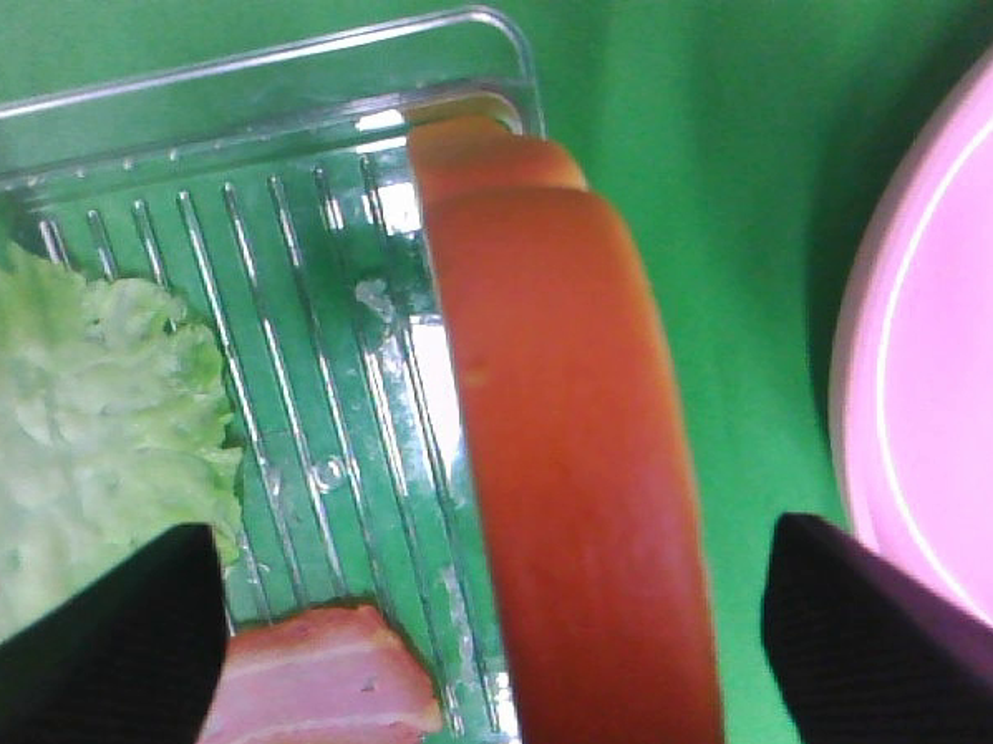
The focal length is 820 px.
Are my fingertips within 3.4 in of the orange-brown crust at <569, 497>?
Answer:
Yes
